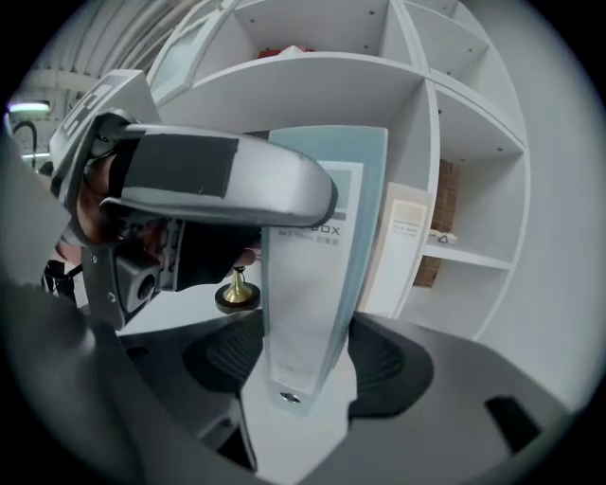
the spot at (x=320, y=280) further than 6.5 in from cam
Nope.
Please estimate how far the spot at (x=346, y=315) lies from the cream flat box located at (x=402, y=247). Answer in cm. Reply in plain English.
In the real scene, the spot at (x=346, y=315) and the cream flat box located at (x=402, y=247) are separated by 12.6 cm, point to point.
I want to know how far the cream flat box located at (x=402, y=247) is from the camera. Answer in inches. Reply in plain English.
The cream flat box located at (x=402, y=247) is at a depth of 6.0 in.
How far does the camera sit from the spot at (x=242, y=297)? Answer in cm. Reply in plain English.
Seen from the camera, the spot at (x=242, y=297) lies at a depth of 35.5 cm.
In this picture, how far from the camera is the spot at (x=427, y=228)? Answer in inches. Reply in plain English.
The range from the camera to the spot at (x=427, y=228) is 5.8 in.
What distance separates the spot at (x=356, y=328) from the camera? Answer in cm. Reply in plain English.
The estimated depth of the spot at (x=356, y=328) from the camera is 6.3 cm.
